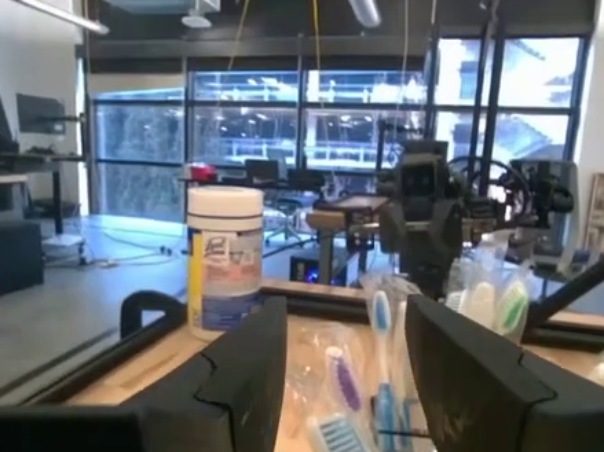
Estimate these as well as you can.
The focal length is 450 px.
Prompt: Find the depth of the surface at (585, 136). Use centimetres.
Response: The depth is 423.2 cm.

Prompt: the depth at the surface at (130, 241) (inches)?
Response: Around 198.0 in.

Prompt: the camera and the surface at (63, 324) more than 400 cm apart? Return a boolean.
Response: False

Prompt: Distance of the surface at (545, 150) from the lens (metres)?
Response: Somewhere near 4.369 m.

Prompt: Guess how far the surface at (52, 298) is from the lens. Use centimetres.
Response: Approximately 321.7 cm.

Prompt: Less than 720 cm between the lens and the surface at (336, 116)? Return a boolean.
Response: True

